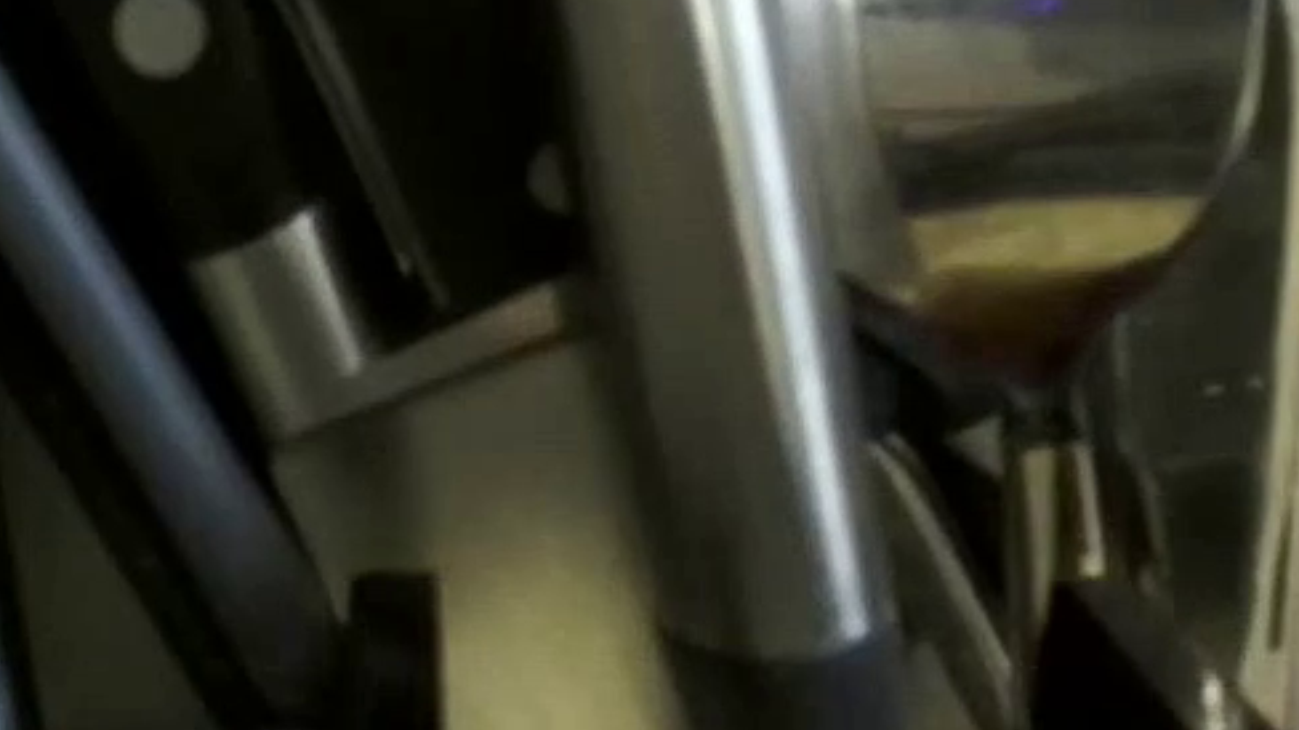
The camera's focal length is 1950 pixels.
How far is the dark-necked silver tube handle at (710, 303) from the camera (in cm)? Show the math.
True size ~ 1.7 cm
Endpoints: (611, 322), (834, 280)
Size in the image = sqrt((834 - 611)**2 + (322 - 280)**2) = 227 px
Depth = focal length * true size / size in the image = 1950 * 1.7 / 227 = 14.6 cm
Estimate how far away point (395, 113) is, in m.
0.169
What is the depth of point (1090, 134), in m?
0.156
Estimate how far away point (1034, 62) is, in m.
0.154
